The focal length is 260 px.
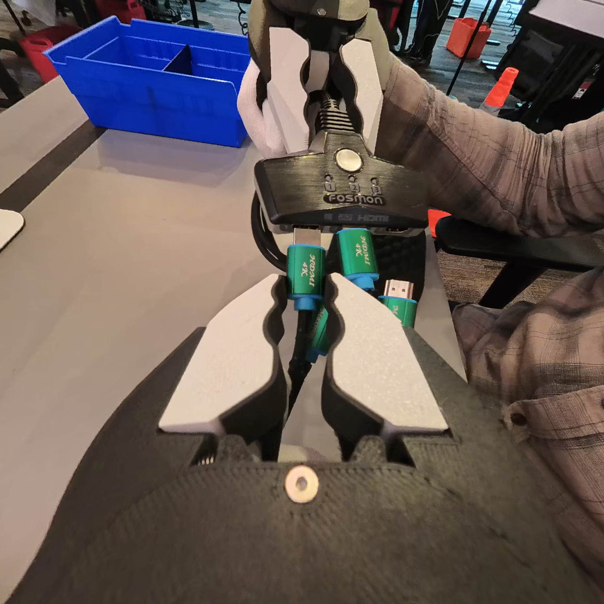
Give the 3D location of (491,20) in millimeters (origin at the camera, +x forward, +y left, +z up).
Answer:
(3443, -2492, 3716)

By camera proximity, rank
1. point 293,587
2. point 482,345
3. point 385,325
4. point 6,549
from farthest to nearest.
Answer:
point 482,345 > point 6,549 > point 385,325 > point 293,587

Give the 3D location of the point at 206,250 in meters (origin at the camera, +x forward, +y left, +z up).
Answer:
(0.349, 0.125, 0.069)

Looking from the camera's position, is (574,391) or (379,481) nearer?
(379,481)

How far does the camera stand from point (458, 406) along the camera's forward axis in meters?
0.067

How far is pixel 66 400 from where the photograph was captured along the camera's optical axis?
24.1 centimetres

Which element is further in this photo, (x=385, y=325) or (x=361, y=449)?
(x=385, y=325)

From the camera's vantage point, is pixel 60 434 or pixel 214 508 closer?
pixel 214 508

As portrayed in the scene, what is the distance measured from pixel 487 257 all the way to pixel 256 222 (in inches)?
12.88

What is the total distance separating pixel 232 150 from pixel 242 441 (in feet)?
1.737

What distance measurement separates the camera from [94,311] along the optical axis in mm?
289

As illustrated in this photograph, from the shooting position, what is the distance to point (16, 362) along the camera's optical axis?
25.5 cm

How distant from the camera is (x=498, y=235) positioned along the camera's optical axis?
14.50 inches

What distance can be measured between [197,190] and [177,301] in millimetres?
203

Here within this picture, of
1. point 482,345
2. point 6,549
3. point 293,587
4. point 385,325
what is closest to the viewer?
point 293,587

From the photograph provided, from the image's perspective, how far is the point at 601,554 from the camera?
0.207 metres

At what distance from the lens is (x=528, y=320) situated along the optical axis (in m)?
0.296

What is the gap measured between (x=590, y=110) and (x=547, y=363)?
260.7cm

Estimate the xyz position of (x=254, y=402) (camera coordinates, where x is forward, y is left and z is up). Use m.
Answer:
(0.068, 0.012, -0.026)

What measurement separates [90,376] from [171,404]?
0.836 ft

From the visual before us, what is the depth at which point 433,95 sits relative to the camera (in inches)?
10.85

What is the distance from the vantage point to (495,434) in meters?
0.061

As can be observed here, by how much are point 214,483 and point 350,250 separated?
111 mm
